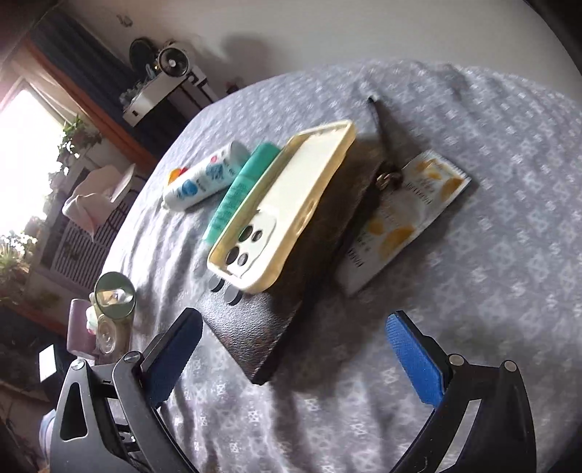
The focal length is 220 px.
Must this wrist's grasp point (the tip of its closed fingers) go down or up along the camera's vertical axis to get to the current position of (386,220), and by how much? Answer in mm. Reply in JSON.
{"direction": "up", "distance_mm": 49}

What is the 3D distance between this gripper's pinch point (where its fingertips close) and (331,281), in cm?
3.0

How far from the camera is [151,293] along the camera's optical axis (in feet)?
0.915

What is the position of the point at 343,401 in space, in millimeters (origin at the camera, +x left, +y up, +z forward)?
(-30, -92, 101)

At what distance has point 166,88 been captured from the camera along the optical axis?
844 millimetres

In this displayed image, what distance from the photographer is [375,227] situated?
13.4 centimetres

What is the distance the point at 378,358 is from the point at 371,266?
2.15 inches

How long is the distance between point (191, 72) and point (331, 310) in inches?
49.57

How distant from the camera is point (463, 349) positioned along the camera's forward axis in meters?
0.083

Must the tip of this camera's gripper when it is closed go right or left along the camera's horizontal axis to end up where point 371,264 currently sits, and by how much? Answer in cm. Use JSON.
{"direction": "right", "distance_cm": 4.7}

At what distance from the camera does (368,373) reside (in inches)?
4.07

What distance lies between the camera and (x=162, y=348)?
2.75 inches

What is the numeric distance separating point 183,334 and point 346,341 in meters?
0.089

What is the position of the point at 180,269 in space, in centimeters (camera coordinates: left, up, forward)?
(14.3, -3.8, 26.5)

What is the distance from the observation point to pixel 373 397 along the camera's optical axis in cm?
9.5

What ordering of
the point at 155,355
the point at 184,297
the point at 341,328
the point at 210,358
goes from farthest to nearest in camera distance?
the point at 184,297 > the point at 210,358 > the point at 341,328 > the point at 155,355

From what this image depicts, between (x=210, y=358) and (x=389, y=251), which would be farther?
(x=210, y=358)

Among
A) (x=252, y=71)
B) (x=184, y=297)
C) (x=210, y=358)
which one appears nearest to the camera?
(x=210, y=358)

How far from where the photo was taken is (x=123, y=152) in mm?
1116

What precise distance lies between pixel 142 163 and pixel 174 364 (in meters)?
1.607

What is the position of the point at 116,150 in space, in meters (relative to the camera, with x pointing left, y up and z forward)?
(1.210, 0.616, 1.103)

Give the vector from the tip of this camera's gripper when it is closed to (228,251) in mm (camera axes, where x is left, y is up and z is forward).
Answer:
(45, 29, 25)

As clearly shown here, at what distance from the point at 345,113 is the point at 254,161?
0.416 ft

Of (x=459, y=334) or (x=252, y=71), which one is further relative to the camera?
(x=252, y=71)

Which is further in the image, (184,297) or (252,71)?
(252,71)

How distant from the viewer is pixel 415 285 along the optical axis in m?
0.114

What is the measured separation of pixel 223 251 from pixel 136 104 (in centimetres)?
137.5
